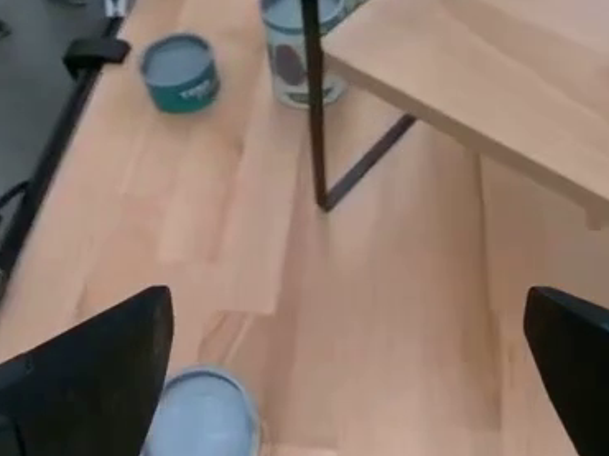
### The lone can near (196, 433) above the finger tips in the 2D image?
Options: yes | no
no

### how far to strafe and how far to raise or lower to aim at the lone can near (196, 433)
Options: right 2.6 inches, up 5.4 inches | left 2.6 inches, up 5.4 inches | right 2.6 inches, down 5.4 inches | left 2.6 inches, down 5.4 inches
left 2.6 inches, down 5.4 inches

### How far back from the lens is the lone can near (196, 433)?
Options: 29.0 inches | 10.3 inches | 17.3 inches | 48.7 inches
10.3 inches

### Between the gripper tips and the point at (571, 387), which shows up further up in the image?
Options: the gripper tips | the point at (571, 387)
the gripper tips

